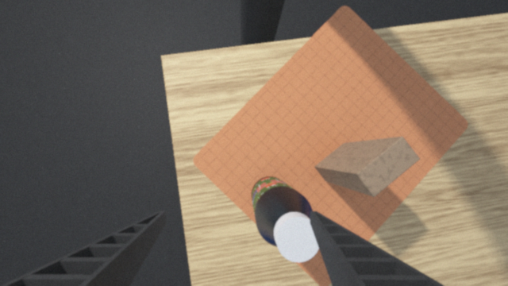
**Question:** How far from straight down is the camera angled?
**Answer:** 4°

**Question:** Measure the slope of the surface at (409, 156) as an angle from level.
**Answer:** 0°

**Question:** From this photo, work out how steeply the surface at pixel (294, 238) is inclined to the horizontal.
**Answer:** 0°

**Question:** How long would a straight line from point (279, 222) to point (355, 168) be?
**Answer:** 10 cm

